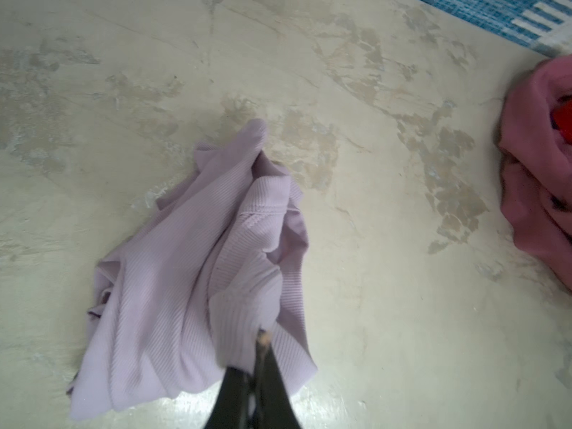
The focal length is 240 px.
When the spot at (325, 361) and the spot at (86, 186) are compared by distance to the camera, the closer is the spot at (86, 186).
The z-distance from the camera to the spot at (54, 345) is 179 millimetres.
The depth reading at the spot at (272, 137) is 269 millimetres.
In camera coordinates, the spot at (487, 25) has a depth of 447 millimetres.
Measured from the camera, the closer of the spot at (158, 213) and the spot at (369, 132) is the spot at (158, 213).
